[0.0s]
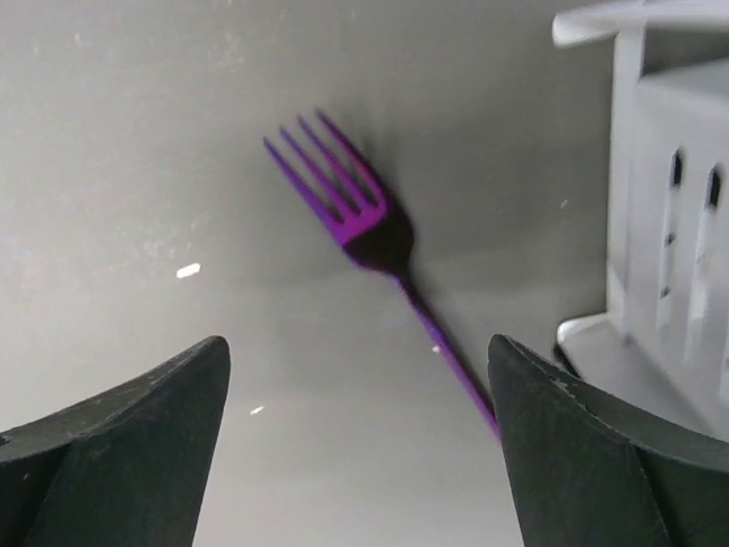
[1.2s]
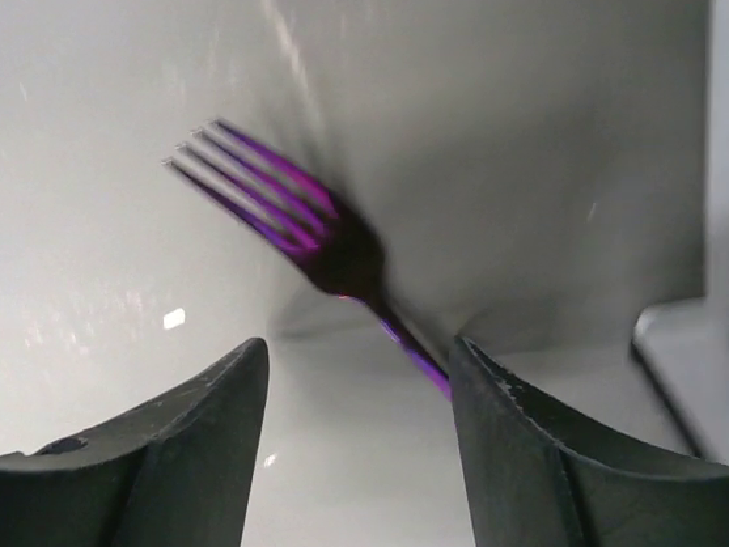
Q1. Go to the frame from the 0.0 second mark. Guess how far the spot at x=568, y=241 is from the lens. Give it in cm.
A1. Roughly 16.9 cm.

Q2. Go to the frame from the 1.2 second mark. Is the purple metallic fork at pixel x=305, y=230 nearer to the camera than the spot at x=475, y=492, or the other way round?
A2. The spot at x=475, y=492.

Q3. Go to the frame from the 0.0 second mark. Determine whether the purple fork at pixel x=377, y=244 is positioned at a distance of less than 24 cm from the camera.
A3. Yes.

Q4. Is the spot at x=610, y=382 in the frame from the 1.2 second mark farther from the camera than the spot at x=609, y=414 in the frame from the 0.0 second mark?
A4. Yes.

